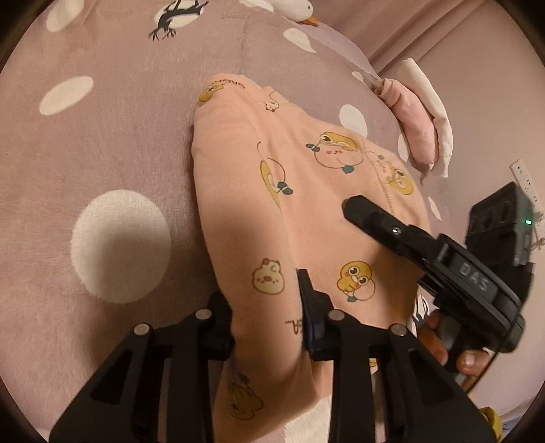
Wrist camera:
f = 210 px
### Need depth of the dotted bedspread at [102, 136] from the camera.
105 mm

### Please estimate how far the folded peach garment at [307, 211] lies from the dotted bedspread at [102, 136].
157 mm

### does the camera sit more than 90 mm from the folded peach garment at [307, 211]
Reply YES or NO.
YES

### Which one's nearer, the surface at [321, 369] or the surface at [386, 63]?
the surface at [321, 369]

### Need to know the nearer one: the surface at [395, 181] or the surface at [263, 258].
the surface at [263, 258]

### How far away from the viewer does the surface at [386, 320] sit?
102 mm

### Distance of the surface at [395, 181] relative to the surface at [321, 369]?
143 mm

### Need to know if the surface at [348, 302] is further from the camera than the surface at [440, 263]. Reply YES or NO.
YES

